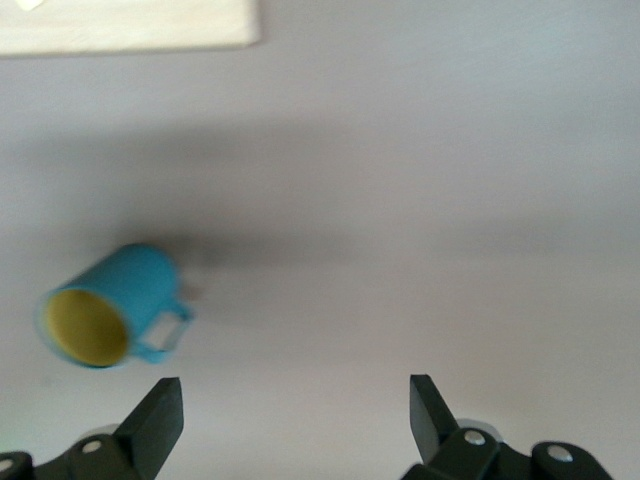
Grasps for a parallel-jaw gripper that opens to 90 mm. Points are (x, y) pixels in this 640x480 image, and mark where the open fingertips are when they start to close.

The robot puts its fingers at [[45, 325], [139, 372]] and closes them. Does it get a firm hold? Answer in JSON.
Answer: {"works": false, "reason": "slips"}

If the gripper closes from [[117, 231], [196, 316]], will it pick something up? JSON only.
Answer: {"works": false, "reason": "misses"}

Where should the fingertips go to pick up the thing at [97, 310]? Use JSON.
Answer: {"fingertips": [[72, 271], [160, 342]]}

